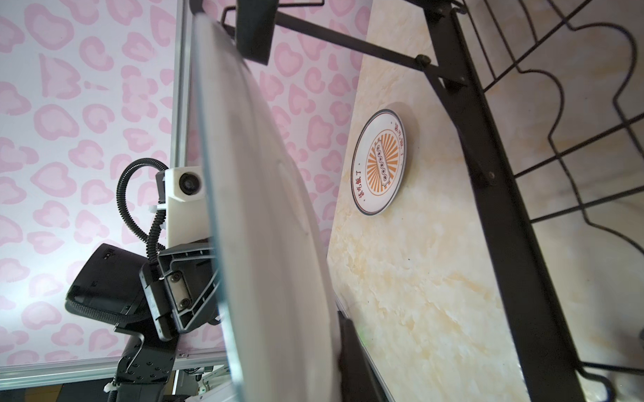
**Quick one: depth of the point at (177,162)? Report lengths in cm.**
54.3 cm, roughly.

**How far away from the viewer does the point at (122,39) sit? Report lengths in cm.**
I'd estimate 49.2 cm.

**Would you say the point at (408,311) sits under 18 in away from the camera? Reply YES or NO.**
YES

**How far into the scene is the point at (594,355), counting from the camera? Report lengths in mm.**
I'd estimate 163 mm.

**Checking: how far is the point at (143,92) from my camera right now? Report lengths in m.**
The depth is 0.525 m.

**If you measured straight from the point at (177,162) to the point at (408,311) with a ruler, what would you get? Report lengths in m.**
Close to 0.552 m.

